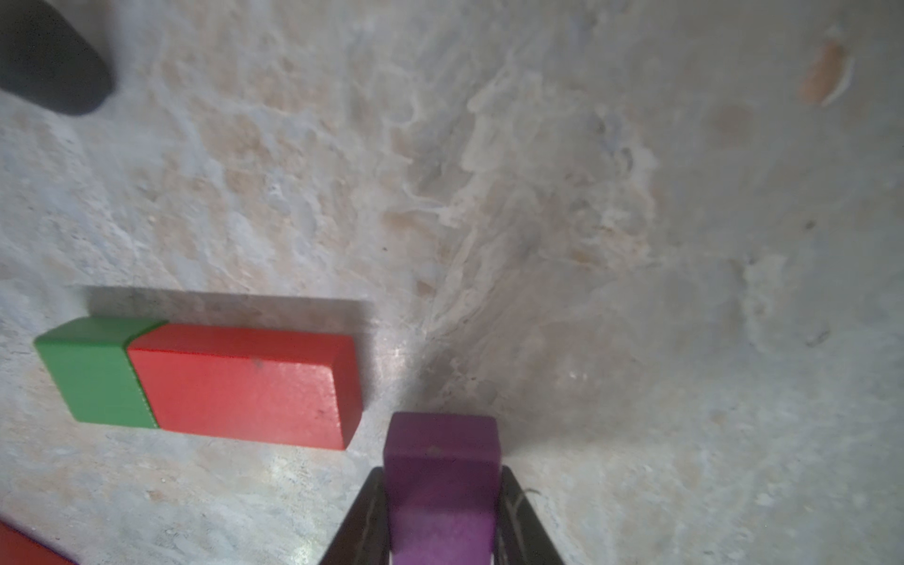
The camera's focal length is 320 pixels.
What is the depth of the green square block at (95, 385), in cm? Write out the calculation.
Physical size ≈ 3.2 cm
Edges: (93, 422), (100, 317)
Size in the image = sqrt((100 - 93)^2 + (422 - 317)^2) = 105 px
Depth = focal length * physical size / size in the image = 320 * 3.2 / 105 = 9.8 cm
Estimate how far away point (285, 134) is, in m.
0.078
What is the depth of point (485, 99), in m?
0.070
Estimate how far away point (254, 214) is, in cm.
8.7
